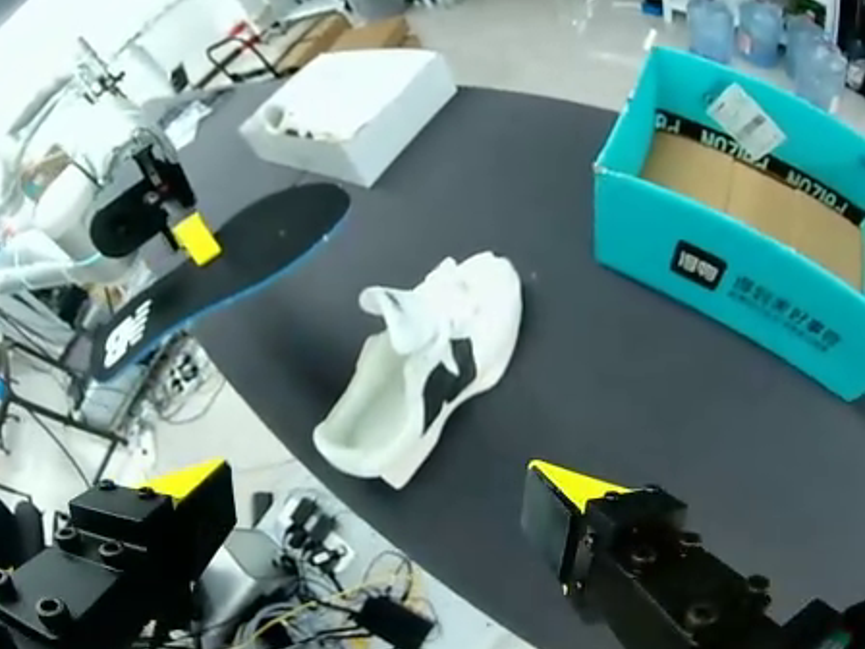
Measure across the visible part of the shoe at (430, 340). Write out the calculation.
Actual size ≈ 24.3 cm
Endpoints: (384, 479), (457, 263)
Apparent size = √((457 − 384)² + (479 − 263)²) = 228 px
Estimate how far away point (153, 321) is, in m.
0.278
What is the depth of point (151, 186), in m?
0.316
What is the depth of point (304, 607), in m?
0.960
